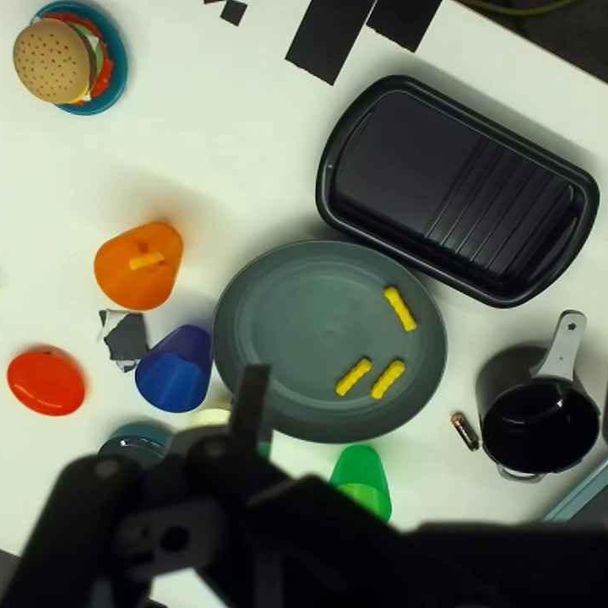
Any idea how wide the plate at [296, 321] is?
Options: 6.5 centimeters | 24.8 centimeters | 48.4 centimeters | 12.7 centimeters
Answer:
24.8 centimeters
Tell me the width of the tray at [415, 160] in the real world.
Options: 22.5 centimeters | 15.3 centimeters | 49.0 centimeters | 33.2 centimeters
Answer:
15.3 centimeters
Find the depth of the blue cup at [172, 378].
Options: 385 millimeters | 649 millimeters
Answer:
649 millimeters
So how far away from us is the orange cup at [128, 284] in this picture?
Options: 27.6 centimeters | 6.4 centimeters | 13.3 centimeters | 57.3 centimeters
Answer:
57.3 centimeters
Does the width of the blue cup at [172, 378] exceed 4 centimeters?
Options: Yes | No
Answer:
Yes
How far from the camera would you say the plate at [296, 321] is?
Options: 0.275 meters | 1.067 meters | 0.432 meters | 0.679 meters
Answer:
0.679 meters
